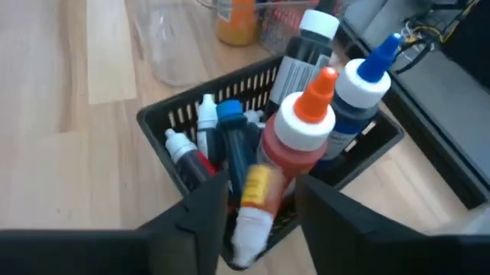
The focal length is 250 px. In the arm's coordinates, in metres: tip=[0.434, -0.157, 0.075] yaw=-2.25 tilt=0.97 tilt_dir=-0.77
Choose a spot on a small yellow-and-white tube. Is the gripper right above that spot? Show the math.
Small yellow-and-white tube: at (253, 206)
Where the gripper would land: (259, 196)
Gap right in the picture ≈ -0.003 m
Gap up in the picture ≈ -0.004 m
Picture right, in the arm's axes = (cos(yaw), sin(yaw)) = (cos(-2.25), sin(-2.25)) = (-0.628, -0.778)
Picture up, in the arm's axes = (-sin(yaw), cos(yaw)) = (0.778, -0.628)
Move = gap right × picture right + gap up × picture up = -0.003 × (-0.628, -0.778) + (-0.004) × (0.778, -0.628) = (-0.001, 0.005) m
Target = tip + move = (0.434, -0.157) + (-0.001, 0.005) = (0.433, -0.152) m
Distance to move = √((-0.001)² + 0.005²) = 0.005 m
Lined up (within 0.02 m)? 0.005 < 0.02, so yes
